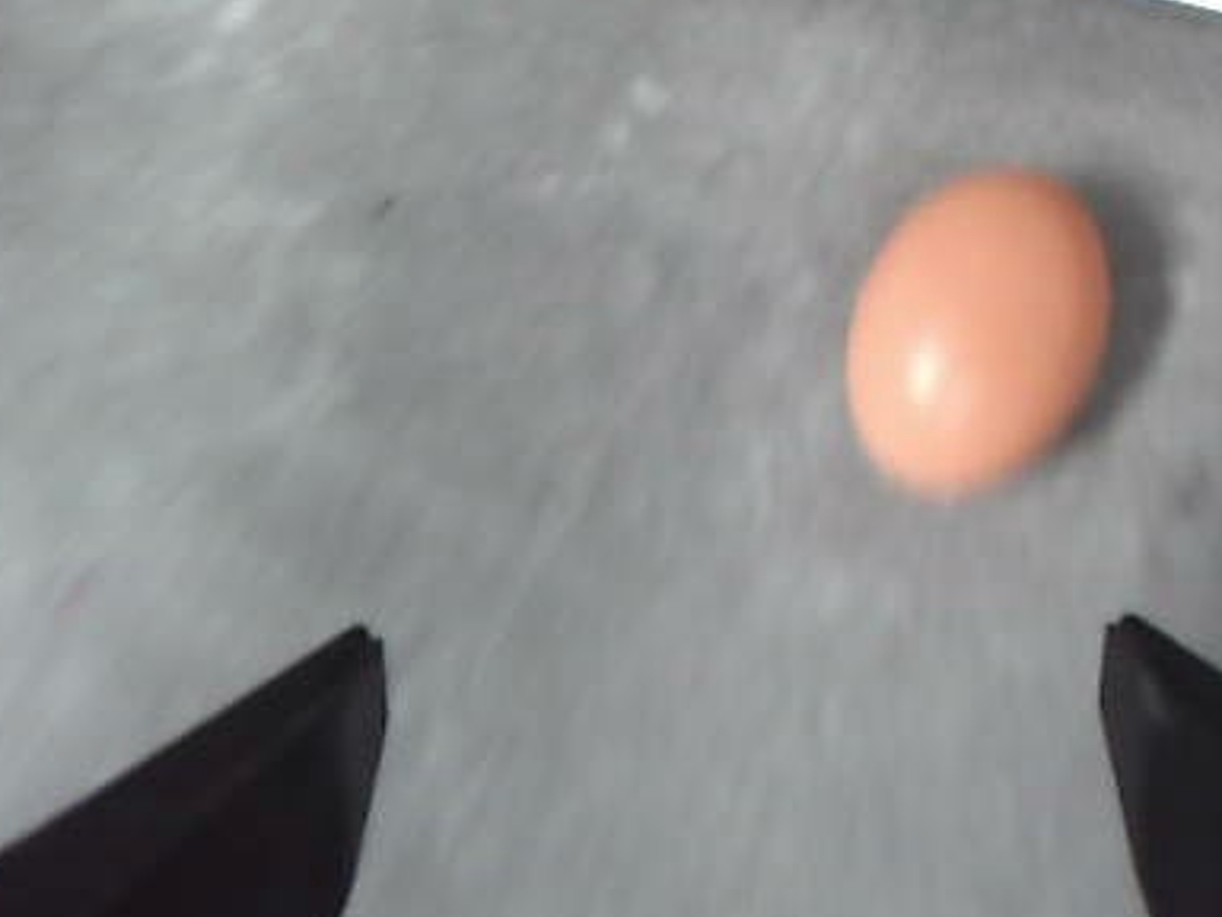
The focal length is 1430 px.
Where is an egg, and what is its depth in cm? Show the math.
Location: (981, 326)
Endpoints: (978, 173), (978, 488)
Apparent size = 488 - 173 = 315 px
Actual size: about 5.6 cm
Distance from the camera = focal length * actual size / apparent size = 1430 * 5.6 / 315 = 25.4 cm
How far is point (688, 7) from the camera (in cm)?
33.0
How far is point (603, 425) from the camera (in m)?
0.299
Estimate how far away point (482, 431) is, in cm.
30.8
